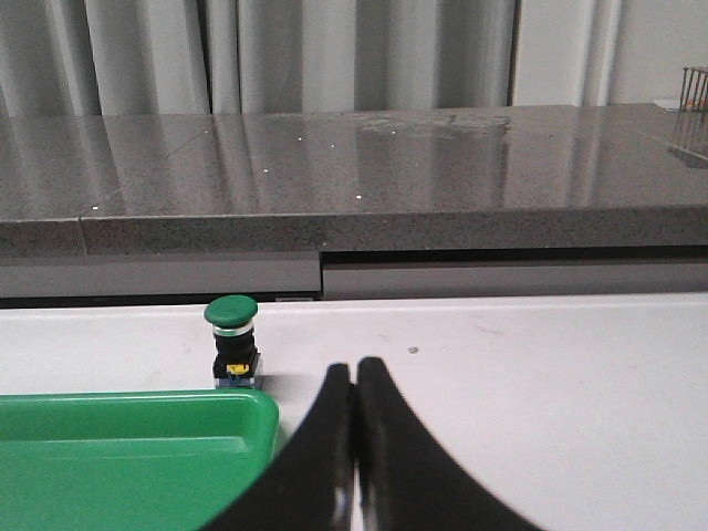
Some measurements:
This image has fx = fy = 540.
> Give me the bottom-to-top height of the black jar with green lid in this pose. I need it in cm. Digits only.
8
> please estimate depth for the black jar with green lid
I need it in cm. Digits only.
40
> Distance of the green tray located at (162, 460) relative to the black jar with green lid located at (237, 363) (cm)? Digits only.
8
